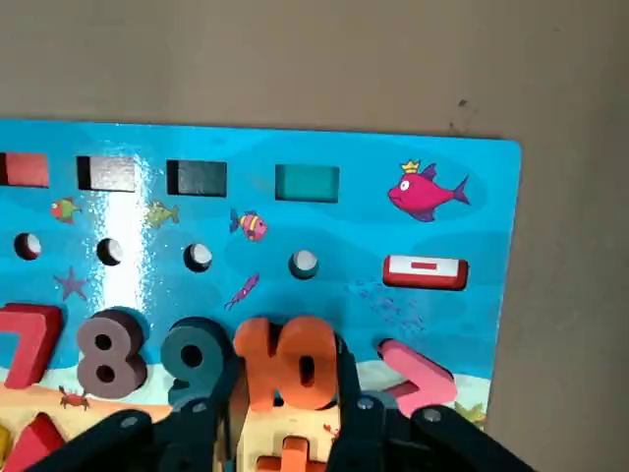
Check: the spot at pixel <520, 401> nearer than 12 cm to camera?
nope
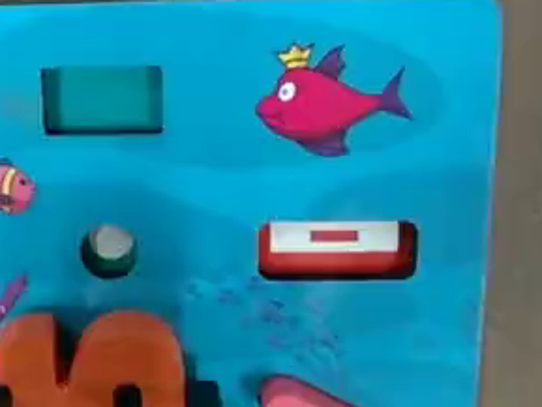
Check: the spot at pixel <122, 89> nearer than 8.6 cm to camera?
nope
